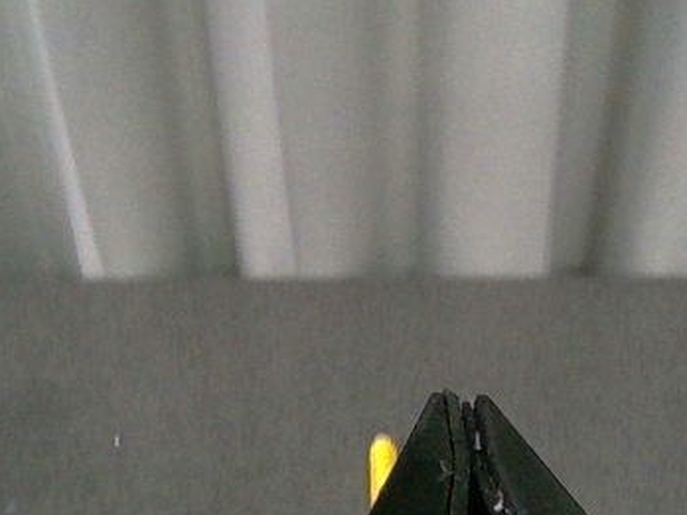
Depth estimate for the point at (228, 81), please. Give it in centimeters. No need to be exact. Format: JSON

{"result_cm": 56}

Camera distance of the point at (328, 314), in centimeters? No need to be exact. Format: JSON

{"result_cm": 59}

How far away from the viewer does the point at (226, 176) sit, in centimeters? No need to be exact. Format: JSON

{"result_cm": 63}

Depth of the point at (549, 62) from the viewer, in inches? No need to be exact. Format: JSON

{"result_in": 21}

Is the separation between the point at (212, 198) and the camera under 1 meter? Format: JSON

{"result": true}

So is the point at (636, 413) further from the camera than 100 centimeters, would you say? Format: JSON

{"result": false}

